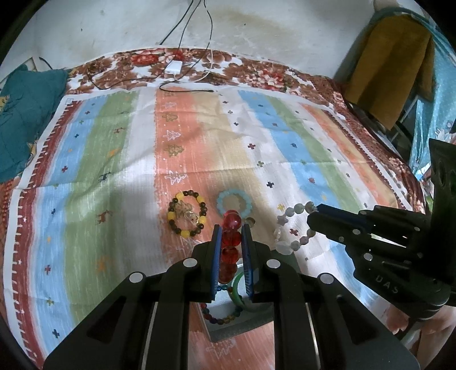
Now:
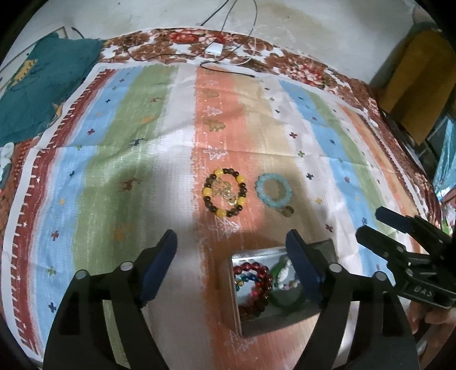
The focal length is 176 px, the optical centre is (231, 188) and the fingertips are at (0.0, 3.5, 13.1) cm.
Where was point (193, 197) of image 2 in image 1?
[159, 222]
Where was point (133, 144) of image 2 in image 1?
[102, 179]
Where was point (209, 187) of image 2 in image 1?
[173, 211]
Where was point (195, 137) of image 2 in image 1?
[156, 164]
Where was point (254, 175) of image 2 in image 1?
[214, 193]
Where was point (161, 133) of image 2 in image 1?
[125, 165]
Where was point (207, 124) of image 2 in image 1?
[167, 150]
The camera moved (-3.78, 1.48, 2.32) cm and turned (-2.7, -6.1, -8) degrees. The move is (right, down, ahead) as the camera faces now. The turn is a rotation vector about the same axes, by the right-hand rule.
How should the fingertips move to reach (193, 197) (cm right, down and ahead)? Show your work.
Same point in image 1: (159, 222)
Lens distortion: too large to triangulate
Estimated depth ≈ 25.6 cm
Right of the camera = (x - centre x) * depth / focal length = (193 - 231) * 25.6 / 176 = -5.5 cm
Down from the camera = (y - centre y) * depth / focal length = (197 - 188) * 25.6 / 176 = 1.3 cm
From the fingertips = (right, down, depth) - fingertips = (-5.5, 1.3, 25.6) - (0.0, 3.5, 13.1) = (-5.5, -2.2, 12.5) cm
Is that point where the fingertips would close? no
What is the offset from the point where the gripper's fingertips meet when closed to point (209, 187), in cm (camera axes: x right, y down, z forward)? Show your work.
Same point in image 1: (173, 211)
Lens distortion: too large to triangulate
Estimated depth ≈ 27.1 cm
Right of the camera ≈ -3.3 cm
Down from the camera ≈ 0.0 cm
From the fingertips = (right, down, depth) - fingertips = (-3.3, 0.0, 27.1) - (0.0, 3.5, 13.1) = (-3.3, -3.5, 14.0) cm
Is that point where the fingertips would close? no
